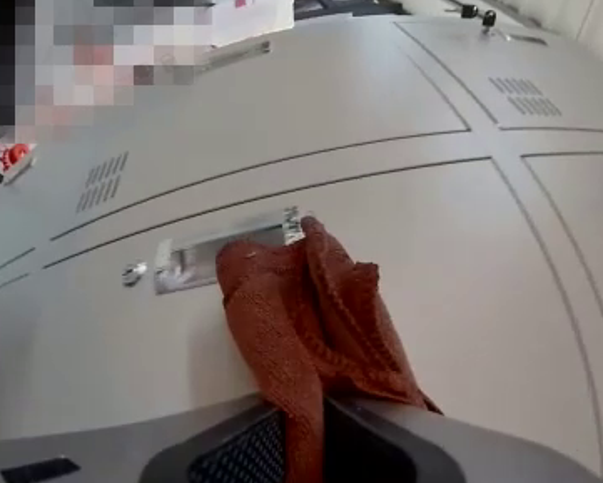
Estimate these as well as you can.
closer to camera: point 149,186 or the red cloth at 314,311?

The red cloth at 314,311

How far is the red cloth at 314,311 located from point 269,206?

Around 0.085 m

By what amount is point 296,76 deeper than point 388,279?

Around 0.113 m

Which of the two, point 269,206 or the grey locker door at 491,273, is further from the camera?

Point 269,206

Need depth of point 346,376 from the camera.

Around 0.094 m

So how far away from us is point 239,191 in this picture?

Around 0.179 m

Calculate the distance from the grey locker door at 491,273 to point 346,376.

Around 0.101 m

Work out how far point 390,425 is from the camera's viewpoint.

Around 0.067 m

